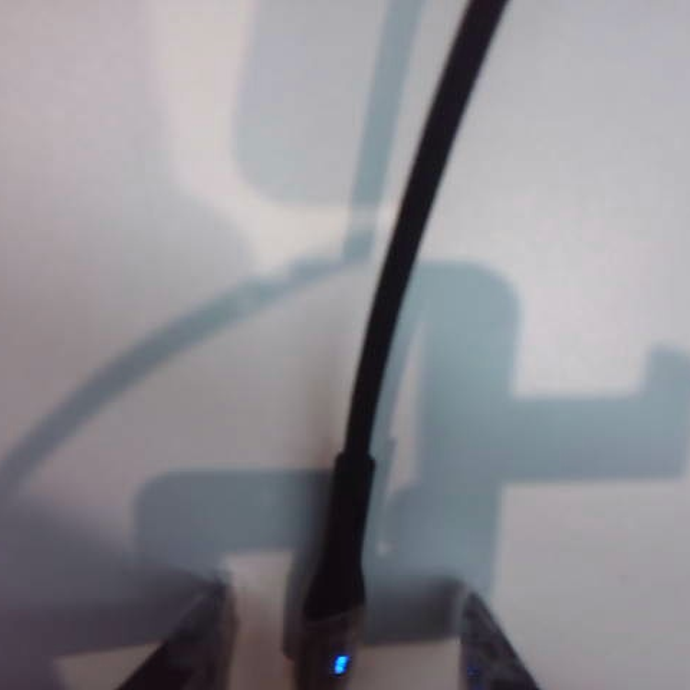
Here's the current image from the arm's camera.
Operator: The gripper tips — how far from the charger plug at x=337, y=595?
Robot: 0.003 m
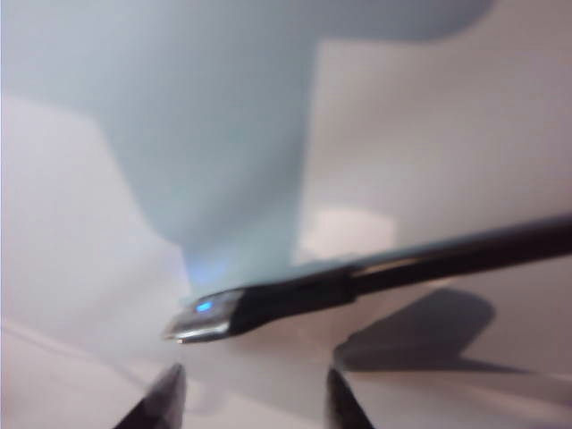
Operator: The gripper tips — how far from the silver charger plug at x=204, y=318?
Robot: 0.017 m
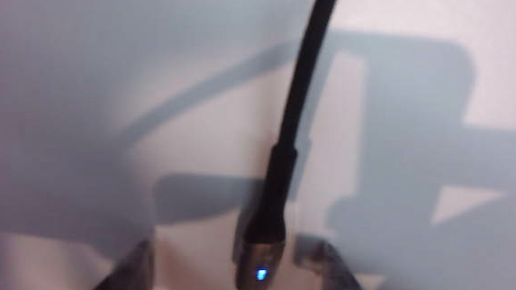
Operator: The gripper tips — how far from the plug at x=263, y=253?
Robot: 0.006 m
